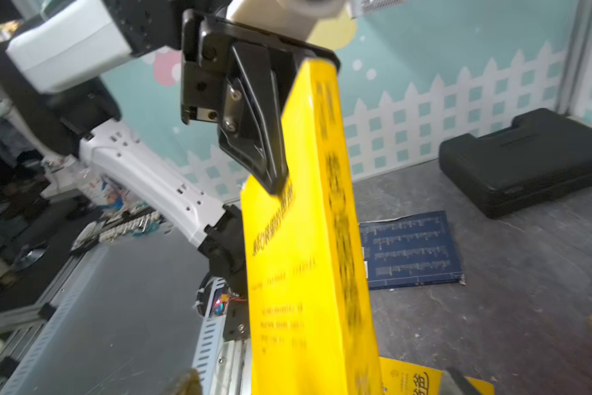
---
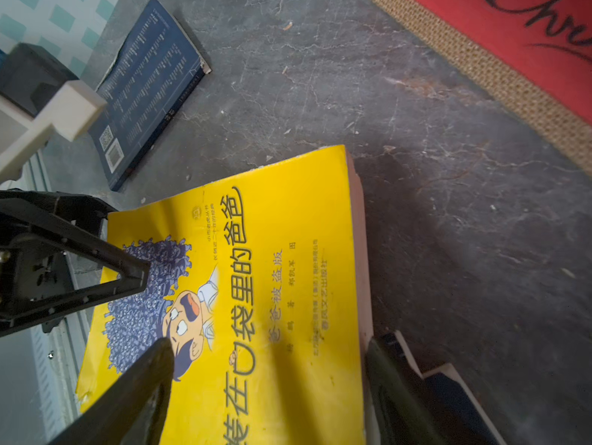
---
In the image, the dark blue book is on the left.
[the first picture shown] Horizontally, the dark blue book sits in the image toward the right.
